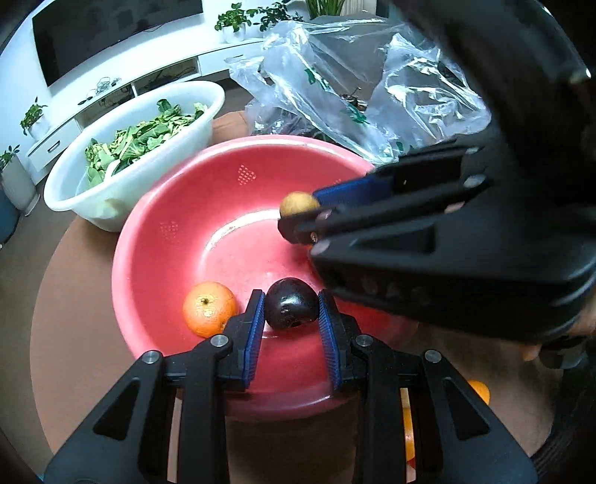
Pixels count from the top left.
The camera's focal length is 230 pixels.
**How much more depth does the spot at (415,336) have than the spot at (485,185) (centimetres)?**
9.4 cm more distance.

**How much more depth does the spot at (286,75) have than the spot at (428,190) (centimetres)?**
11.2 cm more distance.

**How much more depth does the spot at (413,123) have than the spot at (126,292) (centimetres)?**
5.2 cm more distance.

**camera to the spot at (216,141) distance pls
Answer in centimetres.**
Maybe 27.7 cm.

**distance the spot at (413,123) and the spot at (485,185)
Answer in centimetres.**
approx 14.6 cm

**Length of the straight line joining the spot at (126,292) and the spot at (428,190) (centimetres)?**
Best guess: 15.3 cm.

